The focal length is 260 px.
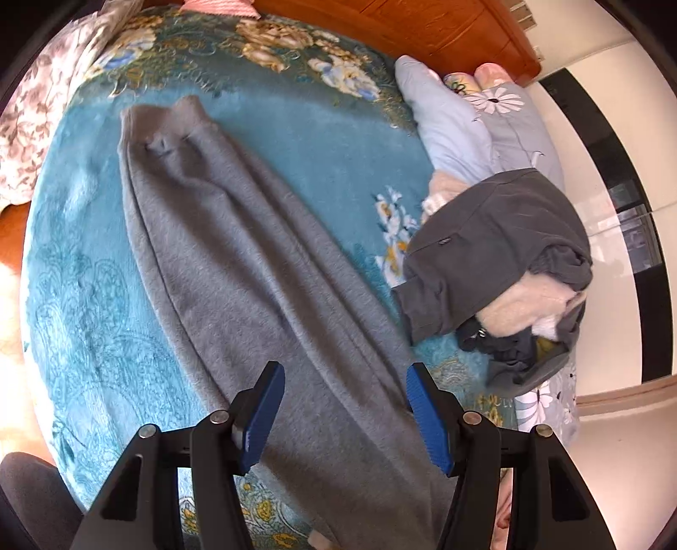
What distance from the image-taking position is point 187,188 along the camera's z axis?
0.209 meters

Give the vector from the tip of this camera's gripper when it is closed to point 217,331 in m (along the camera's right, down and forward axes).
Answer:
(-0.104, -0.007, 0.072)

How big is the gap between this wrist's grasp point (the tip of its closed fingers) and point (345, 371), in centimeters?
13.1

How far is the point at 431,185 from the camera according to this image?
17.40 inches

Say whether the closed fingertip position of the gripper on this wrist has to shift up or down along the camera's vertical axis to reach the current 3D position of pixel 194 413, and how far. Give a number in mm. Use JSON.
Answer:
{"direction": "down", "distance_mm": 66}

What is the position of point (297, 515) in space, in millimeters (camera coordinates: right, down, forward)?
(-44, 222, 196)

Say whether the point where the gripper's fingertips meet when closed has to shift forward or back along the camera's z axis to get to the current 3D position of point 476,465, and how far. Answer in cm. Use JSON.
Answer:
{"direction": "back", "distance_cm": 7.8}

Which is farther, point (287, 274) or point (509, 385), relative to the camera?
point (509, 385)

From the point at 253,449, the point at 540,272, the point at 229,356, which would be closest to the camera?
the point at 253,449

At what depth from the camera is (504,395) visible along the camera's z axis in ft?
1.244

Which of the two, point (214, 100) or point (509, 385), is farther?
point (509, 385)

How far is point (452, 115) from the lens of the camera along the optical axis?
1.500ft

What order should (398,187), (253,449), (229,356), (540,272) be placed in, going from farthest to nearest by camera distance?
(398,187), (540,272), (229,356), (253,449)

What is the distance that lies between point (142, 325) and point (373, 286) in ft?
0.885

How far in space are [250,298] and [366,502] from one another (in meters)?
0.254

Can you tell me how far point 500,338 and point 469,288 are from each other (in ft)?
0.341

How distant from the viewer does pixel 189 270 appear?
199 millimetres

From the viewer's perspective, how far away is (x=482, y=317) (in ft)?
1.168

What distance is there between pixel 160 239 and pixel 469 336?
42.9 cm

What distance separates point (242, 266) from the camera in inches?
8.85

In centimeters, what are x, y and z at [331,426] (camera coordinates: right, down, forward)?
(-0.9, 12.8, 23.9)

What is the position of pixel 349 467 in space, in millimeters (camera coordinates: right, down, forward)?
(10, 178, 233)

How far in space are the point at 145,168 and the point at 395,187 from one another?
0.381 meters

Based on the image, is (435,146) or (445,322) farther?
(435,146)

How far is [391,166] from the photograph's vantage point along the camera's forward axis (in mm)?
432

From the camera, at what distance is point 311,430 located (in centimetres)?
22.8

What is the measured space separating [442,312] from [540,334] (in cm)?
18.6
